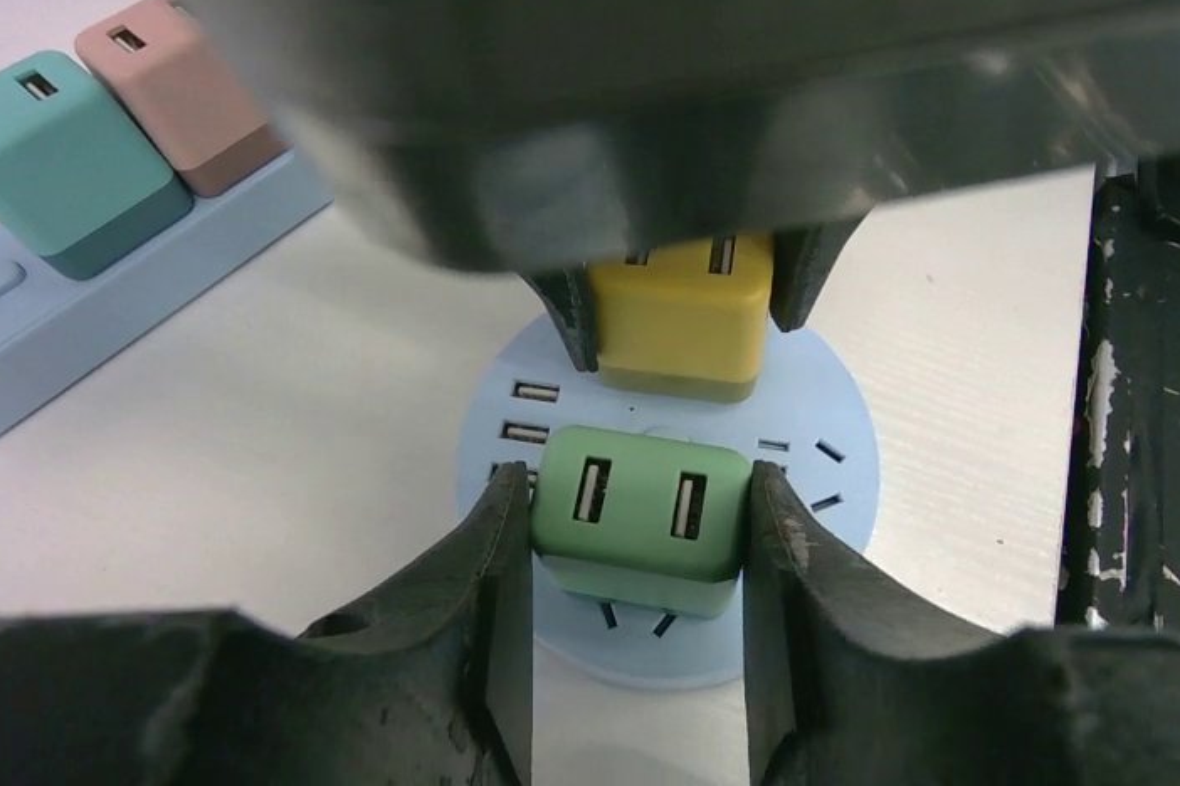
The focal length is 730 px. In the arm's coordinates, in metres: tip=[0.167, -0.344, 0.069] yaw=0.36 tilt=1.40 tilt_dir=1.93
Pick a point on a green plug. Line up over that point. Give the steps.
Green plug: pixel (641, 496)
Going straight down, the gripper lands at: (645, 475)
Offset right in the picture: about 0.000 m
Offset up in the picture: about -0.012 m
Picture right, in the arm's axes = (cos(yaw), sin(yaw)) = (cos(0.36), sin(0.36)) = (0.936, 0.352)
Picture up, in the arm's axes = (-sin(yaw), cos(yaw)) = (-0.352, 0.936)
Move = offset right * picture right + offset up * picture up = 0.000 * (0.936, 0.352) + (-0.012) * (-0.352, 0.936) = (0.004, -0.011) m
Target = tip + move = (0.167, -0.344) + (0.004, -0.011) = (0.171, -0.355) m
Distance to move = sqrt(0.004^2 + (-0.011)^2) = 0.012 m
Already lined up (within 0.02 m)? 0.012 < 0.02, so yes
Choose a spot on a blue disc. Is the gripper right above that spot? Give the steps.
Blue disc: pixel (799, 425)
Going straight down, the gripper lands at: (645, 475)
Offset right in the picture: about 0.040 m
Offset up in the picture: about 0.028 m
Picture right, in the arm's axes = (cos(yaw), sin(yaw)) = (cos(0.36), sin(0.36)) = (0.936, 0.352)
Picture up, in the arm's axes = (-sin(yaw), cos(yaw)) = (-0.352, 0.936)
Move = offset right * picture right + offset up * picture up = 0.040 * (0.936, 0.352) + 0.028 * (-0.352, 0.936) = (0.028, 0.040) m
Target = tip + move = (0.167, -0.344) + (0.028, 0.040) = (0.195, -0.304) m
Distance to move = sqrt(0.028^2 + 0.040^2) = 0.049 m
Lined up (within 0.02 m)? 0.049 >= 0.02, so no
